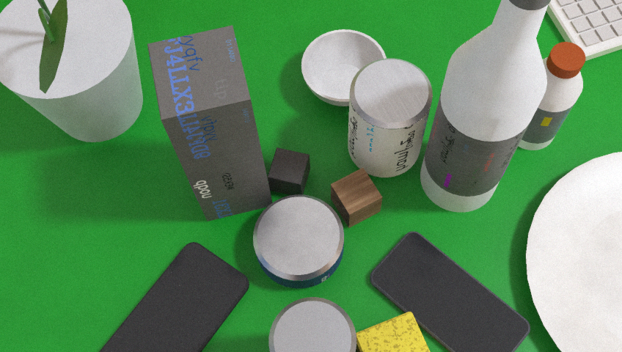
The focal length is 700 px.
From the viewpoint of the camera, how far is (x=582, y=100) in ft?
2.42

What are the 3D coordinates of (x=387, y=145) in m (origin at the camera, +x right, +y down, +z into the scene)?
(0.070, -0.028, 0.639)

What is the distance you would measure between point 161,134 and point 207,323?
0.21m

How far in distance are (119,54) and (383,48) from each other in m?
0.29

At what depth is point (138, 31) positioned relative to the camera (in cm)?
79.4

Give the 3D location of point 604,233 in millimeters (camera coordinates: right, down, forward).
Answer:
(281, 55, 670)

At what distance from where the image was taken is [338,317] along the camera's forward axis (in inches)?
20.68

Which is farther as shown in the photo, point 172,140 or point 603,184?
point 603,184

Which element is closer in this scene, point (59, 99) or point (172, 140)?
point (172, 140)

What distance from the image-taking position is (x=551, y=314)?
626mm

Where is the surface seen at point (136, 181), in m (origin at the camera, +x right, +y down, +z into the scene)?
(-0.178, 0.006, 0.714)

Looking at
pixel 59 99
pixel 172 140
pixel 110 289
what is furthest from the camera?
pixel 110 289

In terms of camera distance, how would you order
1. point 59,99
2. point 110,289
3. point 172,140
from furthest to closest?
point 110,289 > point 59,99 > point 172,140

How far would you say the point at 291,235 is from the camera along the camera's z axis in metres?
0.65

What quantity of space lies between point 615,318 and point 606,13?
0.34m

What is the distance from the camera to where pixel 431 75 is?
0.76m

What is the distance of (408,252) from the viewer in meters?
0.66

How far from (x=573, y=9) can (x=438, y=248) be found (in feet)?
1.04

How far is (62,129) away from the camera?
2.345 feet

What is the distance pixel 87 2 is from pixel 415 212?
1.227 ft

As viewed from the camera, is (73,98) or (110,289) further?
(110,289)

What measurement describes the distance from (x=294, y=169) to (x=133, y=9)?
0.967ft

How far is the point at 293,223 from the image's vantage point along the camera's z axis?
0.65 meters
